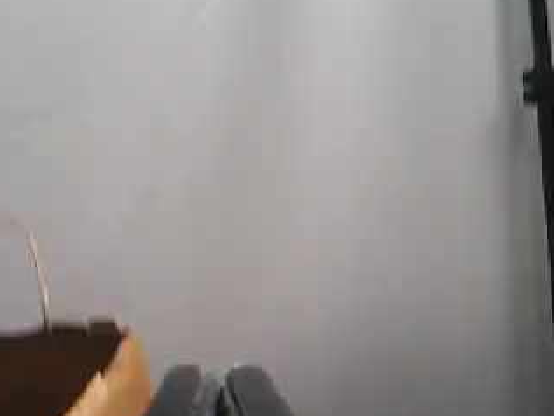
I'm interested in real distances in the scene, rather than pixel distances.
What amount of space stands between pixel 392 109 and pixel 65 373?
56.2 cm

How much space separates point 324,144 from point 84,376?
0.515 metres

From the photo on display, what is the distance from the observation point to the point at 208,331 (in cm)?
104.4

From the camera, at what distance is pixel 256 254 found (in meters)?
1.034

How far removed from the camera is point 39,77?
3.237ft

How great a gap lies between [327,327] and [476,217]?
218 mm

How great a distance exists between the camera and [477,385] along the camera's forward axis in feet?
3.535

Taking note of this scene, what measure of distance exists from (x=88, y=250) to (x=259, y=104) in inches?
10.62

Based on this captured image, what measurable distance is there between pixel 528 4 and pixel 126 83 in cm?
45.0

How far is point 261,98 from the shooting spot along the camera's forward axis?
3.307 feet

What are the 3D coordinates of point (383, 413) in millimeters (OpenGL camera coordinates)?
(131, -254, -1073)

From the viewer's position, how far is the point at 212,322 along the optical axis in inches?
41.05

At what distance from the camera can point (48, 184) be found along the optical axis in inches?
39.64

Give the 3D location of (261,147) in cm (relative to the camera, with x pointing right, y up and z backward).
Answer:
(-1.9, 7.1, -101.6)

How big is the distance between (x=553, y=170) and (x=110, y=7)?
51.4cm

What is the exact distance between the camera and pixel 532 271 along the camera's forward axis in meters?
1.052

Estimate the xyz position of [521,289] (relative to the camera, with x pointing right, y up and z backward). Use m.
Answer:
(0.290, -0.097, -1.056)

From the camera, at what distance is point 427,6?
0.997 metres
